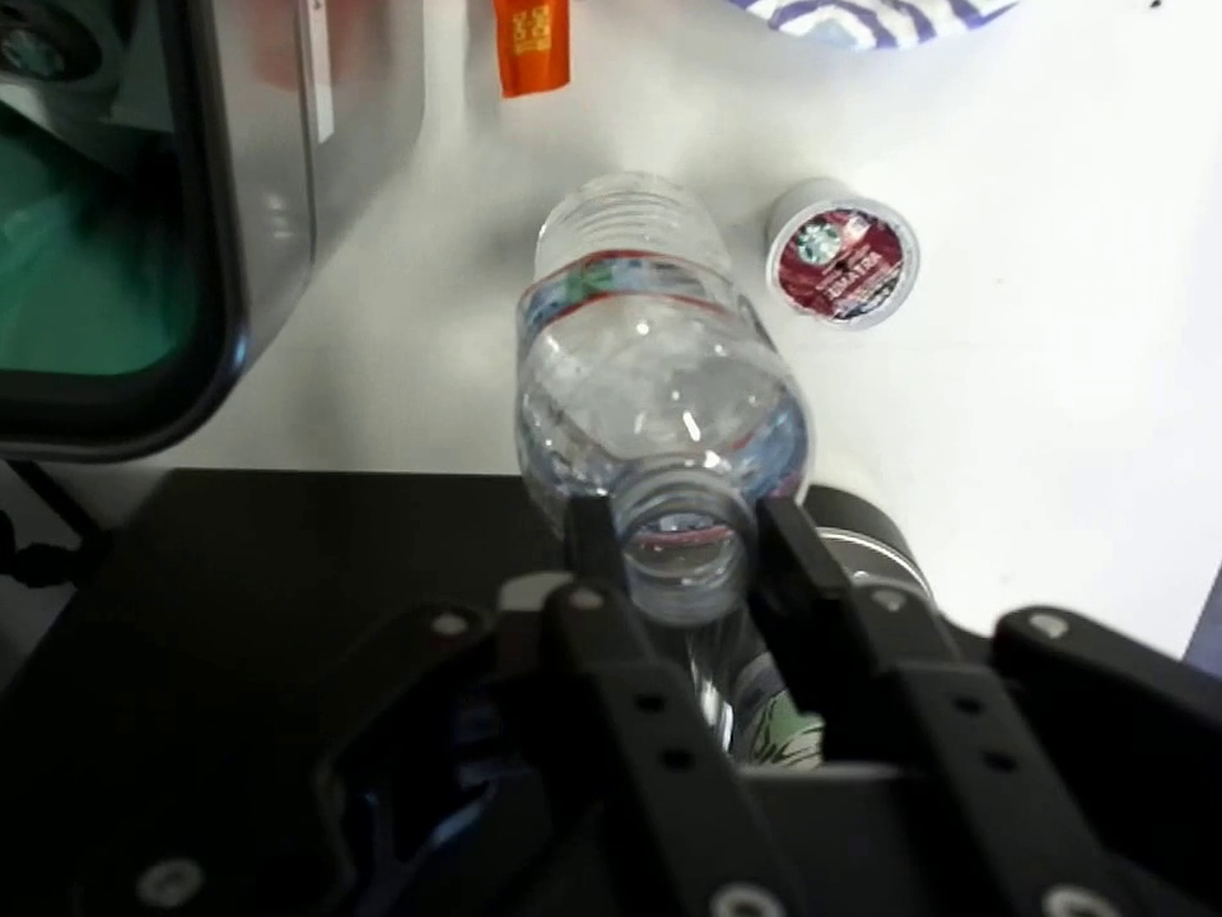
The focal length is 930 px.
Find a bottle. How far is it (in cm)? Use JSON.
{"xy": [662, 412], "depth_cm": 18.1}
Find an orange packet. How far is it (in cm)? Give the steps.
Location: (537, 59)
Edge pixels: (497, 49), (567, 46)
Size in the image = √((567 - 497)² + (49 - 46)²) = 70 px
Actual size ≈ 2.3 cm
Depth = focal length × actual size / size in the image = 930 × 2.3 / 70 = 30.6 cm
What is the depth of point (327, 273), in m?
0.38
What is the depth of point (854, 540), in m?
0.38
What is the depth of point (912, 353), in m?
0.38
